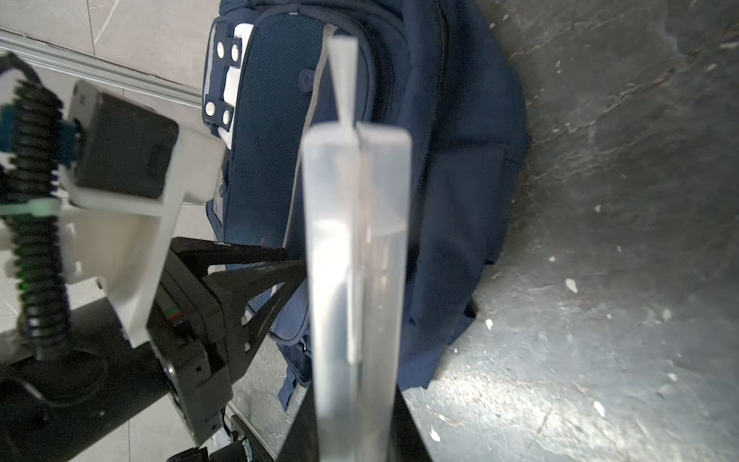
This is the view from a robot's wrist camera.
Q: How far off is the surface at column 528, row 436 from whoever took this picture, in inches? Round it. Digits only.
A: 6
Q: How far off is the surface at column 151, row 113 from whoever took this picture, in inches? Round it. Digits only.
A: 4
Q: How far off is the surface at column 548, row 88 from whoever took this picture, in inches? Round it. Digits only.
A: 6
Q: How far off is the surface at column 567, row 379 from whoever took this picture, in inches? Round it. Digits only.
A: 6
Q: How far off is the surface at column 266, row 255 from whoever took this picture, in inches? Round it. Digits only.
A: 8
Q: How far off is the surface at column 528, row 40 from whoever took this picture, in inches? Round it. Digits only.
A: 6
